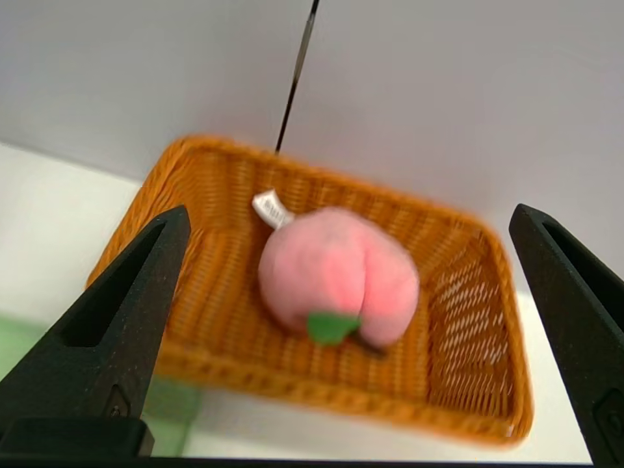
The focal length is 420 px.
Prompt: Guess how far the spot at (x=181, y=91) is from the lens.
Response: 33.5 cm.

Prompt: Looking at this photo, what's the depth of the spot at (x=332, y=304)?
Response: 28.5 cm.

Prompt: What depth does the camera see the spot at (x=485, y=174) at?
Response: 35.5 cm.

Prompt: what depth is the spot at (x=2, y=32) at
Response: 32.0 cm.

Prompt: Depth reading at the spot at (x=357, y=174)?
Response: 37.3 cm.

